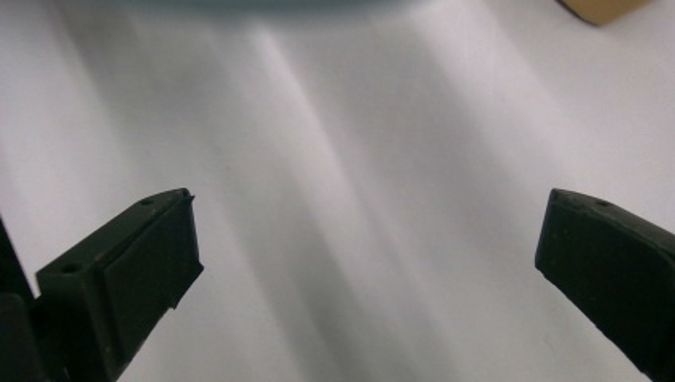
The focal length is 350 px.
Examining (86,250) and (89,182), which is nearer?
(86,250)

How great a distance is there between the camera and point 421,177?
159mm

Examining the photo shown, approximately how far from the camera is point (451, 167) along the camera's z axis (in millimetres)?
159

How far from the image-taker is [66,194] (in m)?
0.16

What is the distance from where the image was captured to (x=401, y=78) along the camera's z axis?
0.546ft

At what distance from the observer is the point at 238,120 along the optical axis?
0.532 ft

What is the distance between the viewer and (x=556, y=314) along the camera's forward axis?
149 millimetres

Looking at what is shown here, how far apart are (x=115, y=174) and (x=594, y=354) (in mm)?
225

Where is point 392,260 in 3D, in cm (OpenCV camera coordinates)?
(2.4, 3.1, 15.3)

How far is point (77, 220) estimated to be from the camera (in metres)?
0.15

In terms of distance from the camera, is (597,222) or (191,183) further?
(191,183)

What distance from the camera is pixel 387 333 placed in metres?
0.15

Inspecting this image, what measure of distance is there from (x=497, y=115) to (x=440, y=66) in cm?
3.6

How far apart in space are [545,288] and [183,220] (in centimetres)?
14.9

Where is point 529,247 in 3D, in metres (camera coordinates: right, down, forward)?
(0.086, 0.025, 0.154)

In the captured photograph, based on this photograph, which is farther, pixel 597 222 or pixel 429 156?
pixel 429 156

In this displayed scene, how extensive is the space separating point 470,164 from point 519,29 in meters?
0.07
